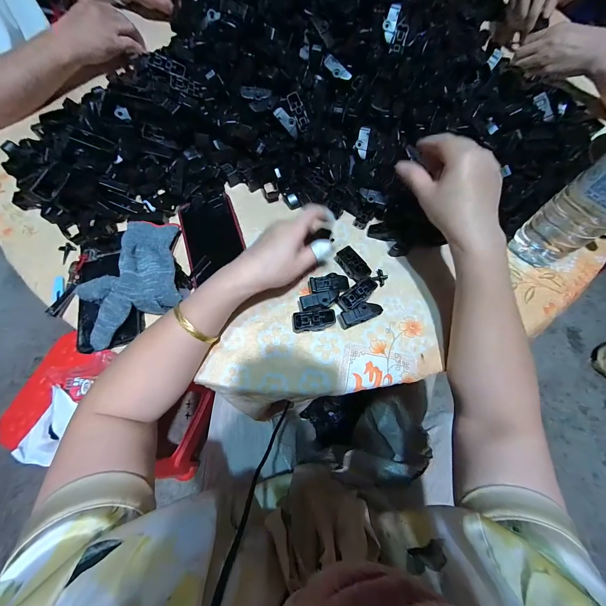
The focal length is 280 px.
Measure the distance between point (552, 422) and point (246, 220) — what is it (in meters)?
1.398

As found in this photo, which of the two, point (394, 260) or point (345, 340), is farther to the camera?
point (394, 260)

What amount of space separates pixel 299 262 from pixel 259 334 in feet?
0.337

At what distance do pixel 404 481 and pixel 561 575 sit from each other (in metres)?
0.332

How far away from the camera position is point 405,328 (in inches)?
13.23

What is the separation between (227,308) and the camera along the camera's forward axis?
0.295 metres

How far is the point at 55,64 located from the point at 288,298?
2.004 ft

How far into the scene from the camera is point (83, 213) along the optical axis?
0.391m

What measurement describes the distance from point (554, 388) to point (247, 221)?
1353 mm

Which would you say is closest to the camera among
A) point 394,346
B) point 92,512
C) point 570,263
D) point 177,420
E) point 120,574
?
point 120,574

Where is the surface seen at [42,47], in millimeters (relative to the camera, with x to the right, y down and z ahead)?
(-447, -439, 474)

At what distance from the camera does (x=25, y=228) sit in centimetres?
41.3

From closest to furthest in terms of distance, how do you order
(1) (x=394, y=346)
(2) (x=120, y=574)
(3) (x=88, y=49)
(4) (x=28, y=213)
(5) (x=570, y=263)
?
(2) (x=120, y=574) < (1) (x=394, y=346) < (5) (x=570, y=263) < (4) (x=28, y=213) < (3) (x=88, y=49)

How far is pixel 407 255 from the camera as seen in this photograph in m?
0.370

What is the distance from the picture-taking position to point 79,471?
0.785 ft

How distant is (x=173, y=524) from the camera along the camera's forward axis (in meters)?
0.208

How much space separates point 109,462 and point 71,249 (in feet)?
0.999

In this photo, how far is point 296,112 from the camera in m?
0.382

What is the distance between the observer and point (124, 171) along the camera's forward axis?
39.2 centimetres

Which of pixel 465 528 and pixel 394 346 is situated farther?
pixel 394 346

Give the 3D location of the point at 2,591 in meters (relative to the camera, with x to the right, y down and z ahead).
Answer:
(-0.175, 0.168, 0.161)

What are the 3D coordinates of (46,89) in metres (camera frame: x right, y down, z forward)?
(-0.465, -0.387, 0.501)

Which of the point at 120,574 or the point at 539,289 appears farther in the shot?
the point at 539,289
